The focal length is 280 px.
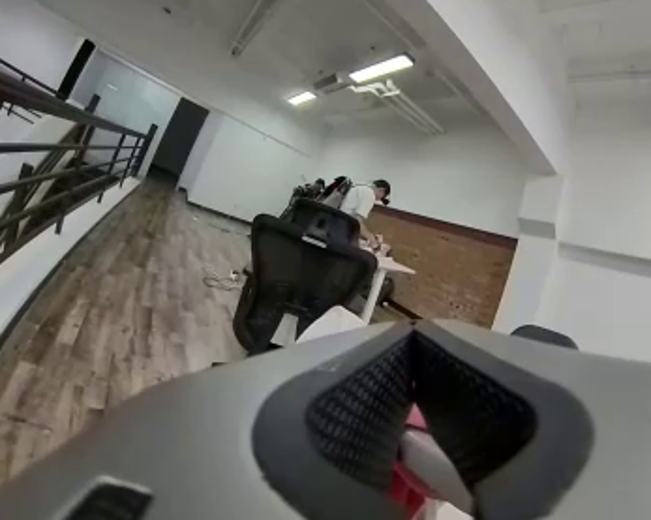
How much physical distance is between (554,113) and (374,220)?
3.145m

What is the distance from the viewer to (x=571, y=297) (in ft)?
6.763

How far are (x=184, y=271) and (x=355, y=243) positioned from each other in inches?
82.08

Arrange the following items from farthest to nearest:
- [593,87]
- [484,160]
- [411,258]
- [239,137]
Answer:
1. [239,137]
2. [411,258]
3. [484,160]
4. [593,87]

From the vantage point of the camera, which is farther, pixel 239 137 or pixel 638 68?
pixel 239 137

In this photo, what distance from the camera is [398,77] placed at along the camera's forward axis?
3.183 m

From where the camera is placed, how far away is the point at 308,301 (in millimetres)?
1243

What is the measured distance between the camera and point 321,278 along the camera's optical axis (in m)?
1.164

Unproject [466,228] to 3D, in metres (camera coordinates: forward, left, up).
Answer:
(3.135, -1.688, 0.331)

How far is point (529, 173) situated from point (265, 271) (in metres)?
2.630

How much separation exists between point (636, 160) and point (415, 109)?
2.720 metres

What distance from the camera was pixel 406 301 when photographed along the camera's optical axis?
3755 mm

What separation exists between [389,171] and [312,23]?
2.571 m

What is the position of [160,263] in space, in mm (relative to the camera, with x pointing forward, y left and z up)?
(2579, 1483, -90)

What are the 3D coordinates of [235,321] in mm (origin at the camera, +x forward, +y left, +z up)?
(1314, 396, -276)

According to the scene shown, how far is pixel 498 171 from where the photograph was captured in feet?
9.107

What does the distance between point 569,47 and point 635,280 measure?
2304 millimetres

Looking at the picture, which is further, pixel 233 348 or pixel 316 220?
pixel 233 348

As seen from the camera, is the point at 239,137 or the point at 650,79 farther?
the point at 239,137

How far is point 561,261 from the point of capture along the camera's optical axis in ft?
7.056

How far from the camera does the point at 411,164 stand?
13.002 feet

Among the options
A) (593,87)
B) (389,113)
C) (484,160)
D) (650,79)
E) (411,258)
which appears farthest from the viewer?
(389,113)

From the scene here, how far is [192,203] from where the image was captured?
5384mm
